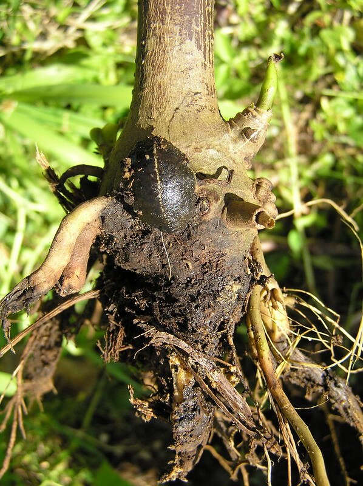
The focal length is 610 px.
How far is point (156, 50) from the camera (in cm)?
19.5
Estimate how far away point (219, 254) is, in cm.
19.1
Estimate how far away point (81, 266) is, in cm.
19.4
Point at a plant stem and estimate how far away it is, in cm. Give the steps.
Pixel: (269, 84)
Opposite edges: (263, 109), (276, 54)
Size in the image = √((276 - 263)² + (109 - 54)²) = 57 px
True size ≈ 1.8 cm
Distance = focal length × true size / size in the image = 610 × 1.8 / 57 = 19.3 cm
